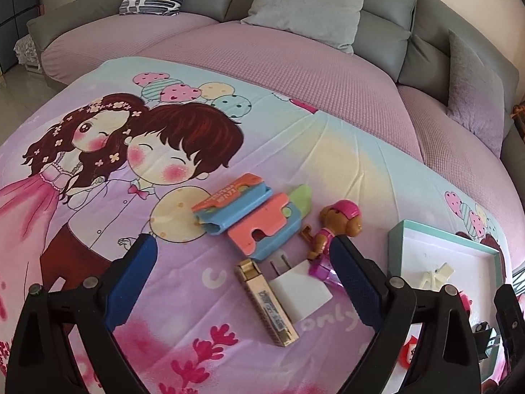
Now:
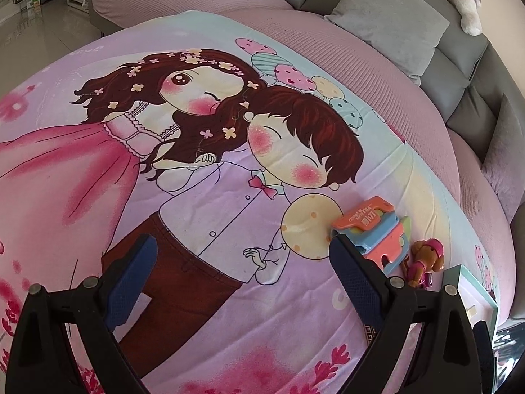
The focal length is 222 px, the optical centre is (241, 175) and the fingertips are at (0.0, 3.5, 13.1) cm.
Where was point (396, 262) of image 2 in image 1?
[280, 234]
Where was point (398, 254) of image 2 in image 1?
[281, 225]
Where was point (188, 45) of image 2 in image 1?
[94, 97]
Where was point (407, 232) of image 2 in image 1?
[300, 200]
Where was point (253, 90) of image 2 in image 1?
[136, 118]
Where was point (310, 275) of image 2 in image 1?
[175, 256]
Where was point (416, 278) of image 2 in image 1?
[317, 249]
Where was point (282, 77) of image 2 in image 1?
[166, 97]
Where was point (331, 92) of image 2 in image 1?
[219, 92]
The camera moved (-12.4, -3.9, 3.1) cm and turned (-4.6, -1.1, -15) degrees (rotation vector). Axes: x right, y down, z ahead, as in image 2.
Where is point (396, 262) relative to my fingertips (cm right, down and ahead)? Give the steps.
Match in image 1: (280, 234)
Lens distortion: too large to triangulate
Depth by eye: about 16.3 cm
Right of the camera: about 14.9 cm
Down from the camera: about 8.4 cm
Offset = (right, down, depth) - fingertips = (14.9, 8.4, 16.3) - (0.0, 3.5, 13.1) = (14.9, 4.9, 3.2) cm
Would closing now pinch that exact spot? no
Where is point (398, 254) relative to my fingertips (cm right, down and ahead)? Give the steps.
Match in image 1: (281, 225)
Lens distortion: too large to triangulate
Depth by eye: about 16.7 cm
Right of the camera: about 15.4 cm
Down from the camera: about 7.7 cm
Offset = (right, down, depth) - fingertips = (15.4, 7.7, 16.7) - (0.0, 3.5, 13.1) = (15.4, 4.2, 3.6) cm
Would closing now pinch that exact spot? no
